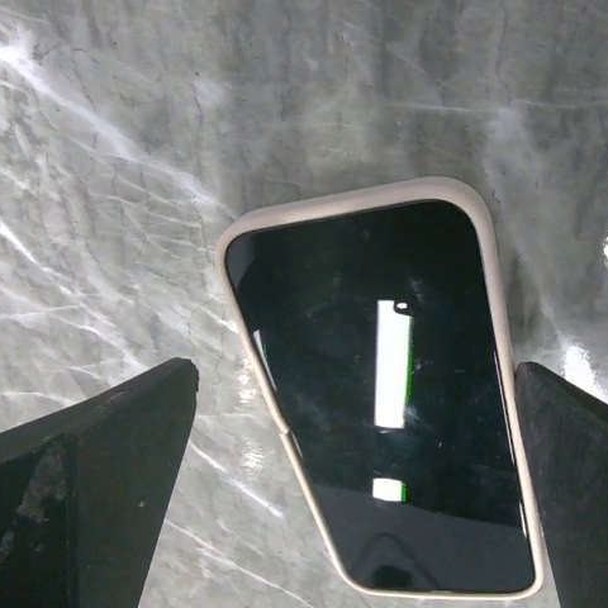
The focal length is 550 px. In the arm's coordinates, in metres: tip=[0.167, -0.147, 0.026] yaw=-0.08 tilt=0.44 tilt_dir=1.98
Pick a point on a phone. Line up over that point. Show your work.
Phone: at (361, 275)
Going straight down, the gripper lands at: (360, 352)
Error right in the picture ~ 0.001 m
Error up in the picture ~ 0.024 m
Picture right, in the arm's axes = (cos(yaw), sin(yaw)) = (cos(-0.08), sin(-0.08)) = (0.997, -0.080)
Picture up, in the arm's axes = (-sin(yaw), cos(yaw)) = (0.080, 0.997)
Move = error right * picture right + error up * picture up = 0.001 * (0.997, -0.080) + 0.024 * (0.080, 0.997) = (0.003, 0.024) m
New position = tip + move = (0.167, -0.147) + (0.003, 0.024) = (0.170, -0.123) m
Length of the move = sqrt(0.003**2 + 0.024**2) = 0.024 m
Lined up before moving (within 0.02 m)? 0.024 >= 0.02, so no
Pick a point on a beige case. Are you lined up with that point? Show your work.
Beige case: at (428, 189)
Going straight down, the gripper lands at: (360, 352)
Error right in the picture ~ 0.017 m
Error up in the picture ~ 0.048 m
Picture right, in the arm's axes = (cos(yaw), sin(yaw)) = (cos(-0.08), sin(-0.08)) = (0.997, -0.080)
Picture up, in the arm's axes = (-sin(yaw), cos(yaw)) = (0.080, 0.997)
Move = error right * picture right + error up * picture up = 0.017 * (0.997, -0.080) + 0.048 * (0.080, 0.997) = (0.021, 0.046) m
New position = tip + move = (0.167, -0.147) + (0.021, 0.046) = (0.188, -0.101) m
Length of the move = sqrt(0.021**2 + 0.046**2) = 0.051 m
Lined up (within 0.02 m)? 0.051 >= 0.02, so no
